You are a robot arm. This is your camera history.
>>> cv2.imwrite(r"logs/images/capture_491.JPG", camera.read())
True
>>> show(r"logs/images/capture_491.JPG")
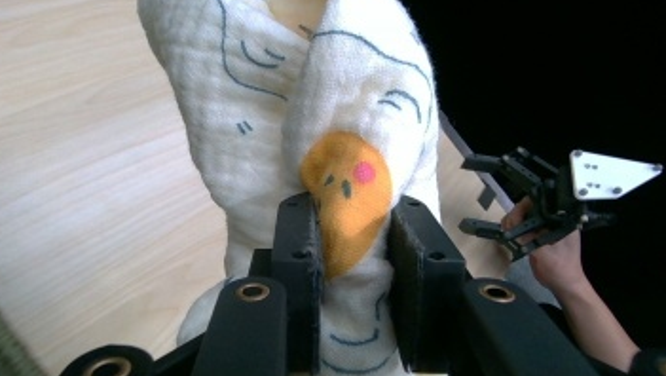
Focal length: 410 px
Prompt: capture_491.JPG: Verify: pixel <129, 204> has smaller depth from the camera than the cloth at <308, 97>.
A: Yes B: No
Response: B

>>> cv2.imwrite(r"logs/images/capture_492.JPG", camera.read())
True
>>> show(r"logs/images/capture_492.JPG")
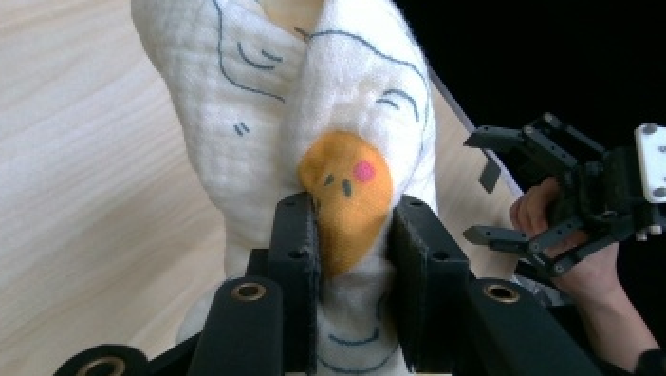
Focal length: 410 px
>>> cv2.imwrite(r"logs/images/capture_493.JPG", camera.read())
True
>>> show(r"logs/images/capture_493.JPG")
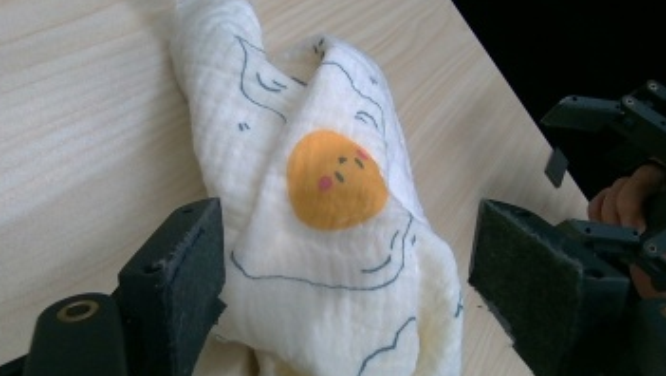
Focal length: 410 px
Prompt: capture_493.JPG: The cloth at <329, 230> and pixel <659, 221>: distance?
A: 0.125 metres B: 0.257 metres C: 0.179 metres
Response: B

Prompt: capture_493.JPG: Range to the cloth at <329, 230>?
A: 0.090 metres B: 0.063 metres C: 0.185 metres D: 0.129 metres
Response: D

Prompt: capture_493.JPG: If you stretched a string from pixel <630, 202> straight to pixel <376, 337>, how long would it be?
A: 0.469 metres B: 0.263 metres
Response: B

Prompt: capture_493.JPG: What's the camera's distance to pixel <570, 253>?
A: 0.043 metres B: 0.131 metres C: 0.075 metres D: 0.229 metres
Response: C

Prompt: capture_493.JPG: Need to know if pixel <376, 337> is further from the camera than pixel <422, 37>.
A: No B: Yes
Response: A

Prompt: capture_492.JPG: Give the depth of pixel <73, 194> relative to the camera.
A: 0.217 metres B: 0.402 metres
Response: A

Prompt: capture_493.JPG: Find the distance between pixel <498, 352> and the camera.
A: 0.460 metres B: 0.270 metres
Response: B

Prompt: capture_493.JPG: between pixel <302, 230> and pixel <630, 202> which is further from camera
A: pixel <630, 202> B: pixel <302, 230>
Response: A

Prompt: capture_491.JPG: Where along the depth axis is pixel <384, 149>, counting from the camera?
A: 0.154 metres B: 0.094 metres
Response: B

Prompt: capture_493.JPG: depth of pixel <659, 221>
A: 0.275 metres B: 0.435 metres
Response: A

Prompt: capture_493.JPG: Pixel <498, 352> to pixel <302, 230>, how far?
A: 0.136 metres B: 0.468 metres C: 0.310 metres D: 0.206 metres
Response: D

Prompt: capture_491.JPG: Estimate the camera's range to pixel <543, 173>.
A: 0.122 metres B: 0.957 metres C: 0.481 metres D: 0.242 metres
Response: C

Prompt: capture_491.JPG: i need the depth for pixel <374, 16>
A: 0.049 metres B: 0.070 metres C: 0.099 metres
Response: C

